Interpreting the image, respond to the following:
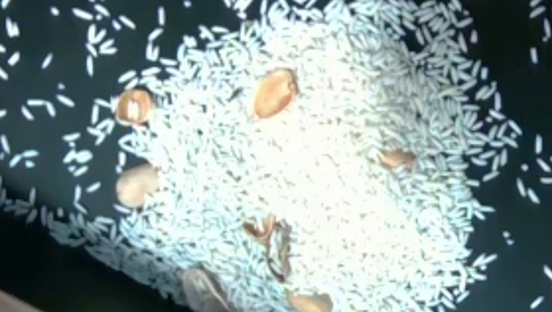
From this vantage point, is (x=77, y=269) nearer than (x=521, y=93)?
No

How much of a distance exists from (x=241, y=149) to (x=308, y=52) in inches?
1.72

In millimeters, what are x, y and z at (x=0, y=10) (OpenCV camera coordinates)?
(-101, -53, 260)

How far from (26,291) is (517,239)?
17.5 centimetres

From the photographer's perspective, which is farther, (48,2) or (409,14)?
(48,2)

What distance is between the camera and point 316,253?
0.795 ft

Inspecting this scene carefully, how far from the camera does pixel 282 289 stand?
0.245 meters

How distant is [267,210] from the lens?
24.4 cm

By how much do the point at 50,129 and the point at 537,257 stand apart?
19.2 cm

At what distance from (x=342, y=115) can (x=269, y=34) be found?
40mm

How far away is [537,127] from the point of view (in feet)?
0.755

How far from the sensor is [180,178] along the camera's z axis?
0.821 feet

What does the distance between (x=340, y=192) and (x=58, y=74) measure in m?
0.115

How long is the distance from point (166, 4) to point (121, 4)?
0.017 metres

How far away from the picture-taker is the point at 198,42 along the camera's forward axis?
0.248 m

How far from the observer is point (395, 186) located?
0.237 meters

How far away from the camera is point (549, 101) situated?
0.229 meters

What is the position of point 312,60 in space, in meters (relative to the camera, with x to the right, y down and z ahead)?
(0.014, -0.035, 0.241)

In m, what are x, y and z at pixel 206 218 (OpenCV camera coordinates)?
(-0.026, 0.024, 0.249)

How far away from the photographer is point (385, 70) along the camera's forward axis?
237 millimetres
